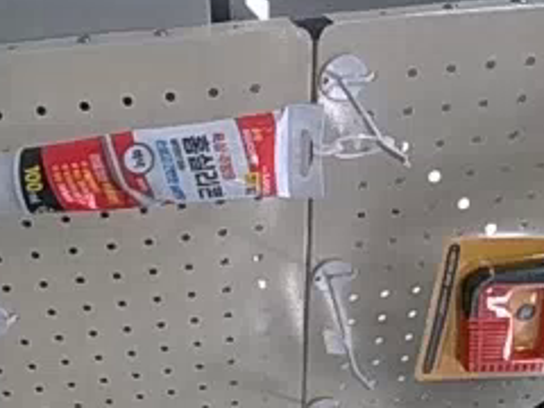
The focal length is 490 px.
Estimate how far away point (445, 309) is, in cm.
33.6
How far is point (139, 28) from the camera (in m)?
0.339
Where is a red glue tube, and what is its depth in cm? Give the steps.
Location: (241, 157)
Edge pixels: (117, 135), (122, 207)
Span in the image = sqrt((122 - 117)**2 + (207 - 135)**2) = 72 px
Physical span ~ 3.7 cm
Distance from the camera = focal length * physical span / span in the image = 490 * 3.7 / 72 = 25.2 cm
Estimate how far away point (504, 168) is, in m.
0.385
